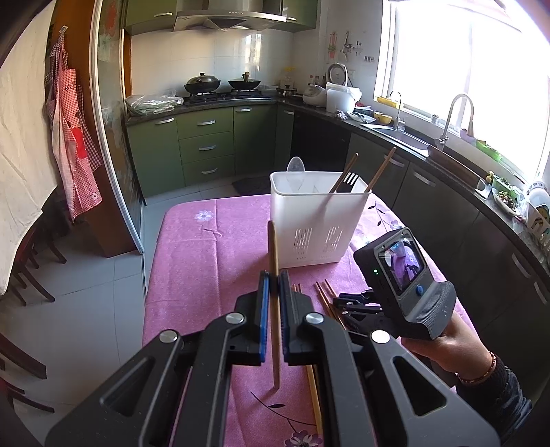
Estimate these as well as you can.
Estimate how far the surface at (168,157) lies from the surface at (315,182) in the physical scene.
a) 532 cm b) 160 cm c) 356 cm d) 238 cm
b
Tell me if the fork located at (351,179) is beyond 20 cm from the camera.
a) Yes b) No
a
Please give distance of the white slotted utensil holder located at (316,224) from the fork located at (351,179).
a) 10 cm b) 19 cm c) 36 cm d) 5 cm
a
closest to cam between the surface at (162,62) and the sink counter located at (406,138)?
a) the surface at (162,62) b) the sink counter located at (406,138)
b
